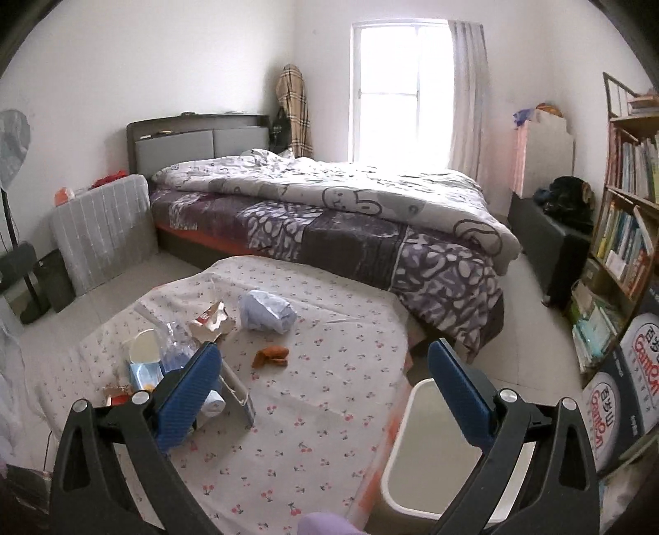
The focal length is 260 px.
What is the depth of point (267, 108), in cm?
227.1
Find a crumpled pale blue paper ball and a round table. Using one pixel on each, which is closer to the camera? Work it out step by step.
Crumpled pale blue paper ball: pixel (268, 315), depth ≈ 41.4 cm
Round table: pixel (330, 391), depth ≈ 34.5 cm
Comparison: 34.5 < 41.4
Answer: round table
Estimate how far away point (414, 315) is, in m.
0.603
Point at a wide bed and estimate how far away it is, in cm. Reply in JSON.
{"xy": [330, 214], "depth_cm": 77.3}
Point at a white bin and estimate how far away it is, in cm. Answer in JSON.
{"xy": [428, 453], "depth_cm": 30.6}
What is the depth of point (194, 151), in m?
1.663
